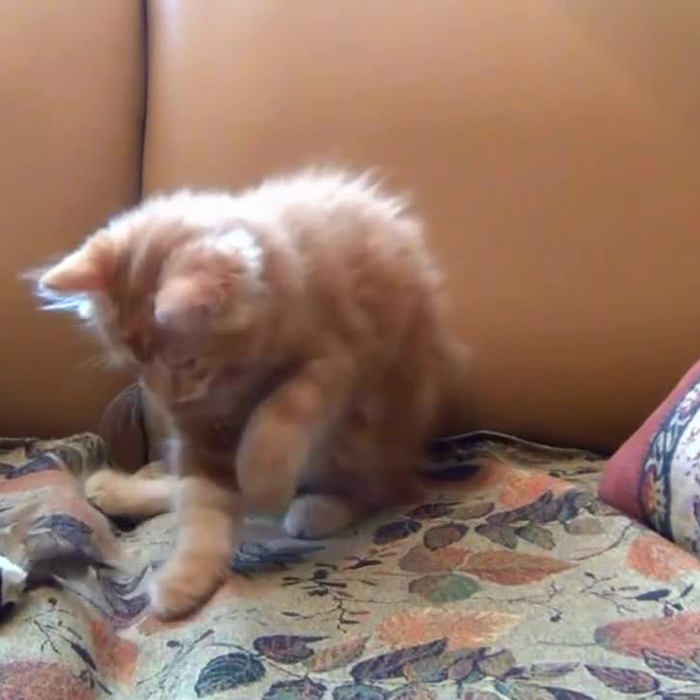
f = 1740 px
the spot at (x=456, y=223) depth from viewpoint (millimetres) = 1028
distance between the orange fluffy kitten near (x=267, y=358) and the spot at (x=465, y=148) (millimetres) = 240
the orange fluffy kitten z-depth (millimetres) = 855
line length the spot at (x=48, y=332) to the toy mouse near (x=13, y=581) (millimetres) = 283
